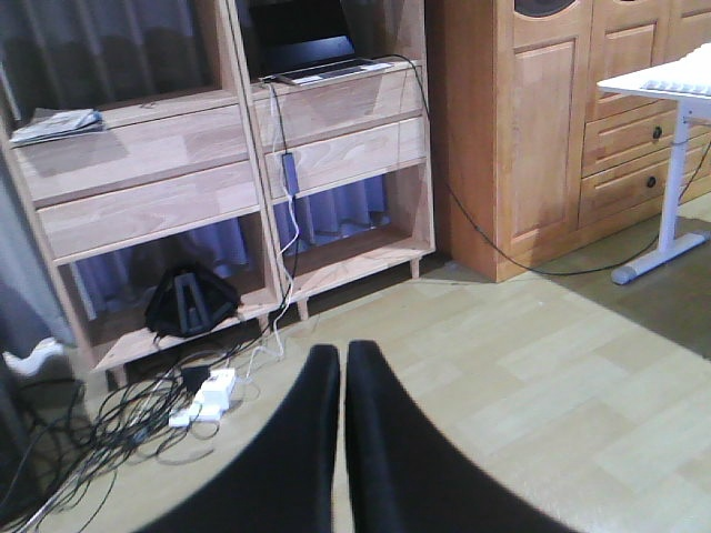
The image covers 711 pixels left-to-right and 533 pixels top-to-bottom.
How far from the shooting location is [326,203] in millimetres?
2166

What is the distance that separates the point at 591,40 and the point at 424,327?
1.064m

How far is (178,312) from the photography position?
1.640 metres

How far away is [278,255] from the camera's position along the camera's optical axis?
1.714m

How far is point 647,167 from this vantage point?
214.1 centimetres

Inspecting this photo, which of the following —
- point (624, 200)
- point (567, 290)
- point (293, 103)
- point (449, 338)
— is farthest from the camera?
point (624, 200)

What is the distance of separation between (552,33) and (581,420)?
3.683 ft

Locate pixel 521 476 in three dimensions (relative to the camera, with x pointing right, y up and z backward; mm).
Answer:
(392, -511, -1214)

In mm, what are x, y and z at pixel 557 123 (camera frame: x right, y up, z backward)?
(708, 396, -1824)

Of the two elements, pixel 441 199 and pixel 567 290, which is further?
pixel 441 199

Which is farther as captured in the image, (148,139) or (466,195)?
(466,195)

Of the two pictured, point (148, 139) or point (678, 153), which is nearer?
point (148, 139)

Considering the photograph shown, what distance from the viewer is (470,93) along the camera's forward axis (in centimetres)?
175.4

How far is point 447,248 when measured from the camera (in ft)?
7.048

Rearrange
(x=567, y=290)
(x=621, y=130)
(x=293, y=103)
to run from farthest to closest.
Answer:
(x=621, y=130) → (x=567, y=290) → (x=293, y=103)

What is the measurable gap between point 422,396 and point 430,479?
147.8cm

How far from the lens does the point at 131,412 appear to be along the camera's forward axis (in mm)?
1558

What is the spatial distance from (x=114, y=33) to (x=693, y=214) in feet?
7.350

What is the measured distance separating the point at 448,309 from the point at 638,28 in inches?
45.00

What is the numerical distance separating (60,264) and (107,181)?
25.4cm

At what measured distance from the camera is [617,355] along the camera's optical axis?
1531 mm

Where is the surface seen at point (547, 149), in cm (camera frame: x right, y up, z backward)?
(68.2, 31.5, -184.1)

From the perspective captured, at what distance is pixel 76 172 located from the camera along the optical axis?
137.8 cm
